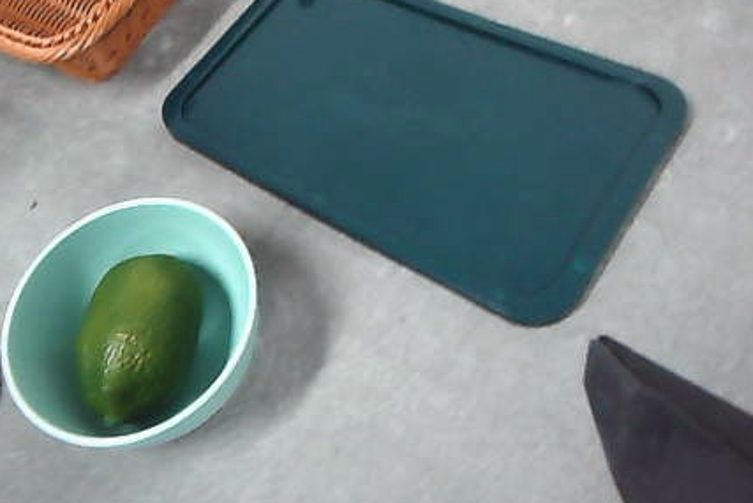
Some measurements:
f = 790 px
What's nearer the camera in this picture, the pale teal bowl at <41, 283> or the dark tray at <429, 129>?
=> pale teal bowl
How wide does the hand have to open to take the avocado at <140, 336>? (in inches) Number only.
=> 2.1
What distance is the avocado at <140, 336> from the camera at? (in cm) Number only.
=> 36.1
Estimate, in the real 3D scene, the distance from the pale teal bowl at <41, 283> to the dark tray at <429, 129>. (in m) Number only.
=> 0.220
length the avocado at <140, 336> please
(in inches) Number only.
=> 3.2
